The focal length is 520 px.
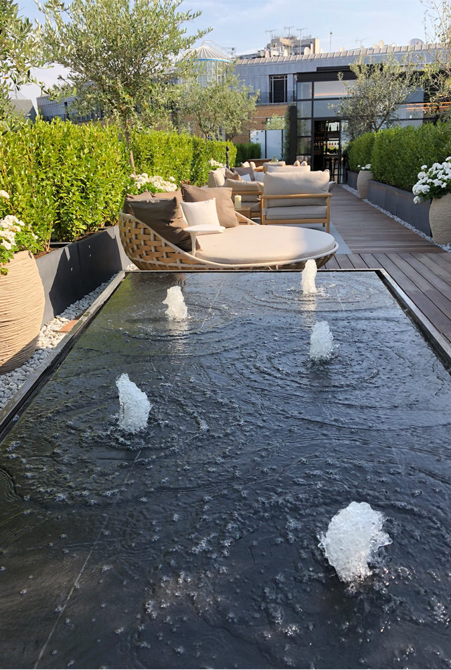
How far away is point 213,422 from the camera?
5.33 feet

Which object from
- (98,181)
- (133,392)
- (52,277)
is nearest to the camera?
(133,392)

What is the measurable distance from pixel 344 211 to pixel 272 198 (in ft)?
17.2

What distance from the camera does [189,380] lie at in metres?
1.92

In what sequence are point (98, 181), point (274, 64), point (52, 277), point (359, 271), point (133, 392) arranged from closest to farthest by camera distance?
point (133, 392), point (359, 271), point (52, 277), point (98, 181), point (274, 64)

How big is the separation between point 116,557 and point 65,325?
11.4 ft

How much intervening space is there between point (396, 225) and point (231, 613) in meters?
9.61

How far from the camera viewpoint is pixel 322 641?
0.89 m

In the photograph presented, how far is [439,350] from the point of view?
2068 millimetres

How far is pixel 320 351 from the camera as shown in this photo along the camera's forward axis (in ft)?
6.80

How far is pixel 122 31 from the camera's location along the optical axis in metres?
7.68

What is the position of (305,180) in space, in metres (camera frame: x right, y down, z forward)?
(1.16, -2.23, 7.50)

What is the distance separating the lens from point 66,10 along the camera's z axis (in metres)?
7.27

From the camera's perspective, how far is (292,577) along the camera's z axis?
1.02 m

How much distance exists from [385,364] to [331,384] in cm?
28

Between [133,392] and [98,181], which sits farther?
[98,181]

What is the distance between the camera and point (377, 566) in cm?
105

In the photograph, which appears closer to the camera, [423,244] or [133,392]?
[133,392]

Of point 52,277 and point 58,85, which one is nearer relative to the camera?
point 52,277

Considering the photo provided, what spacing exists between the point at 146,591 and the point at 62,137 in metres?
5.13

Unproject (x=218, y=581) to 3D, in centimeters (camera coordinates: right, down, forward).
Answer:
(-1, 49, 102)

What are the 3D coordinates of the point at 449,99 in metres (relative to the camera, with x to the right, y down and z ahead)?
(5.49, -5.76, 12.70)

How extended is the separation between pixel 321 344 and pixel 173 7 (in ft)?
25.6
